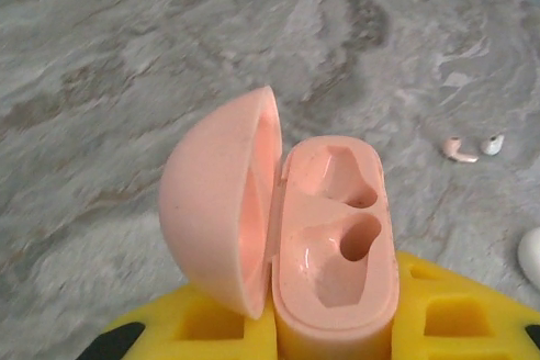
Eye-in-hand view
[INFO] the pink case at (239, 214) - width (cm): 4.0
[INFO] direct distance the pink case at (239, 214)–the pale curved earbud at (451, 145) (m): 0.317
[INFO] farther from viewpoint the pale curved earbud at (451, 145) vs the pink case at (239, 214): pale curved earbud
